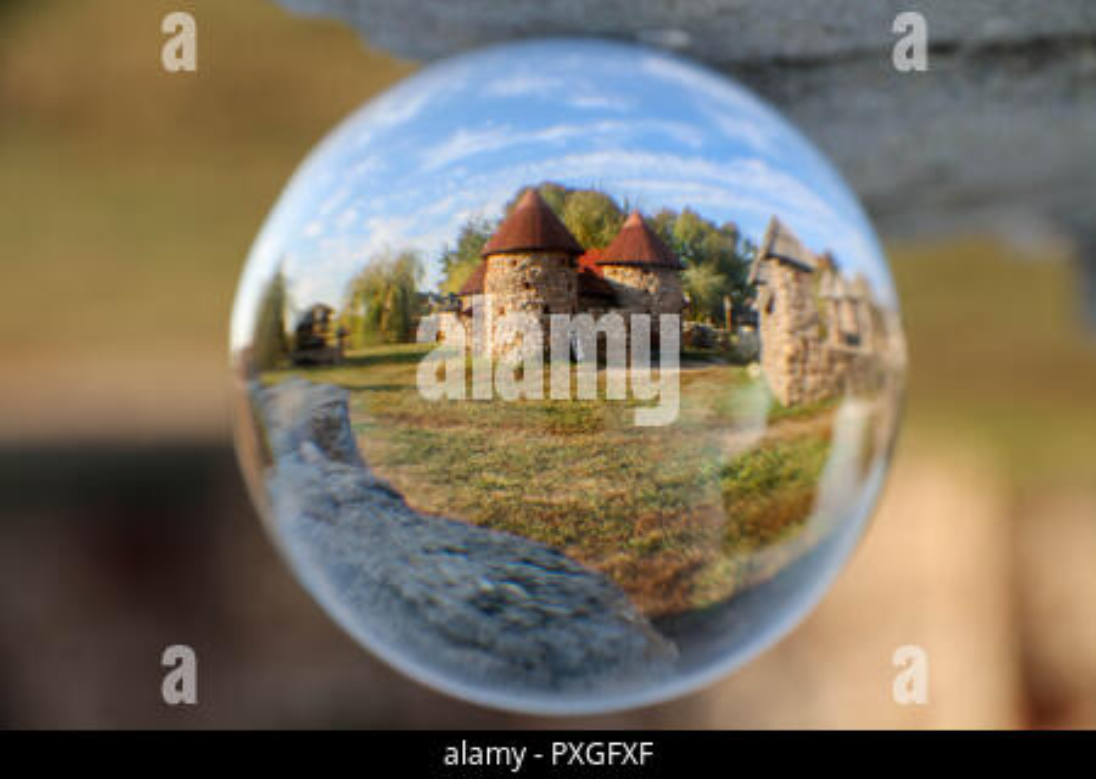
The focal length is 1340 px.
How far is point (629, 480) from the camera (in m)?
0.156
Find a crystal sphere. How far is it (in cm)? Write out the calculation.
Position in the image: (568, 376)
Edge pixels: (558, 712), (573, 45)
Apparent size = sqrt((573 - 558)**2 + (712 - 45)**2) = 667 px
Physical size ~ 8.0 cm
Distance from the camera = focal length * physical size / apparent size = 1340 * 8.0 / 667 = 16.1 cm
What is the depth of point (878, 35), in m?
0.183
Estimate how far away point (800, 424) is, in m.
0.163
